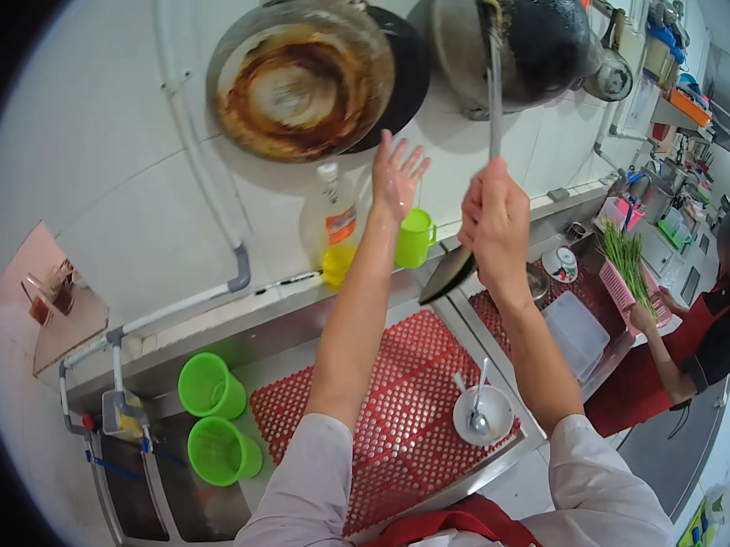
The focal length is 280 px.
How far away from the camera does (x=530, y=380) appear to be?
0.268 m

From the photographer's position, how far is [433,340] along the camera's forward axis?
29.86 inches

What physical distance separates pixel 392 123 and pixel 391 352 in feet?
1.879

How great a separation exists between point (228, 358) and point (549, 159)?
3.951 feet

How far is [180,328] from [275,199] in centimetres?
45.0

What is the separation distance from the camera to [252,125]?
0.325 meters

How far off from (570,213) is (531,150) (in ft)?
1.468

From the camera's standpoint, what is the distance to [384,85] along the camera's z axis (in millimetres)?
299

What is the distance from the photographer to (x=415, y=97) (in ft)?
1.328

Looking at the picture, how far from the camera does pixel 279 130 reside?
341 mm

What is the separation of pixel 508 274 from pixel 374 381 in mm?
567

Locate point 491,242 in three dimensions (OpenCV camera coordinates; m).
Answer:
(0.102, -0.026, 0.210)

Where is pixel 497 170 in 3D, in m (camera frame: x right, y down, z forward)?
(0.107, -0.087, 0.202)

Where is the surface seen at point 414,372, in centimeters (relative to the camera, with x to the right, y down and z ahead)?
(12.6, 26.4, 70.7)

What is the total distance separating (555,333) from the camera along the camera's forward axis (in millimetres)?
682

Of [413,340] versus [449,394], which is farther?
[413,340]

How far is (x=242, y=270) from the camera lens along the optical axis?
1.746ft

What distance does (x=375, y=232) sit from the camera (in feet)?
1.247

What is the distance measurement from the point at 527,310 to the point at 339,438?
0.736 ft
